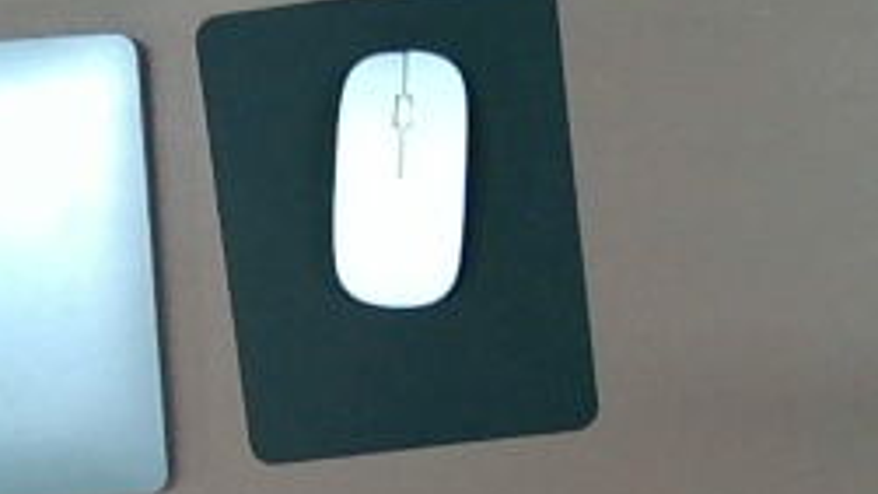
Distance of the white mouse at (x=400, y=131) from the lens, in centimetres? Depth: 60.1 centimetres.
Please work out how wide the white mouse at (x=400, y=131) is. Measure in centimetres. I'd estimate 5.8 centimetres.
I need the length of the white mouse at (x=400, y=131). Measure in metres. It's about 0.113 metres long.
